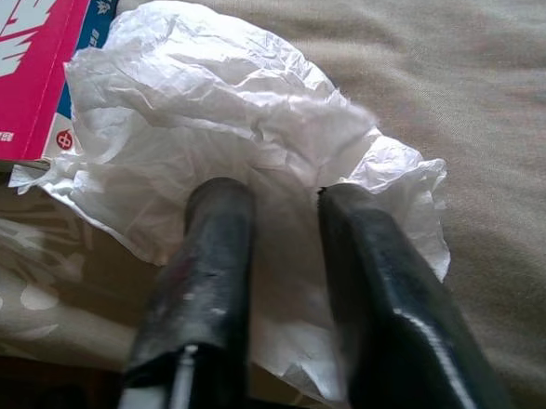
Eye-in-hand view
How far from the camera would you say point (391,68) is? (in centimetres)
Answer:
Around 12.5 cm.
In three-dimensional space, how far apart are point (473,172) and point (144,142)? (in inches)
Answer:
Around 3.9 in.
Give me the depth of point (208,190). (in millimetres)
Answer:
Around 98 mm.
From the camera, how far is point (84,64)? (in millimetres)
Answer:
Around 115 mm.
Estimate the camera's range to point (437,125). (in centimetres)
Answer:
Around 11.7 cm.
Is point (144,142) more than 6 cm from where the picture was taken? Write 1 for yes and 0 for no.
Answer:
1
